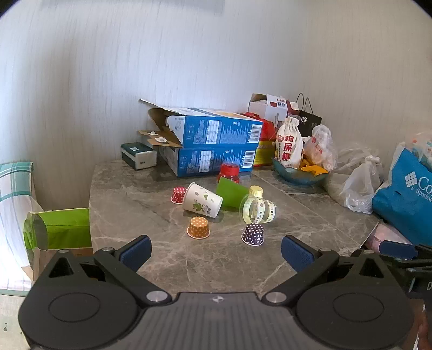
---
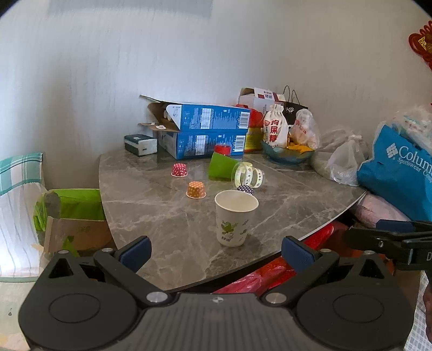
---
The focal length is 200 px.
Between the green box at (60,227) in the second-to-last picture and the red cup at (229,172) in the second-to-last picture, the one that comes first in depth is the green box.
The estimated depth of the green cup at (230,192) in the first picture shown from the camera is 0.500 m.
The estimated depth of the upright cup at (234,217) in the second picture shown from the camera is 0.305 m.
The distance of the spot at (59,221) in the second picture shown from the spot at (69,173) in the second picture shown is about 0.438 m.
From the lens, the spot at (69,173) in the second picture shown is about 0.720 m away.
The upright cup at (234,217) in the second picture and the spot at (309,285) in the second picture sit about 0.241 m from each other.
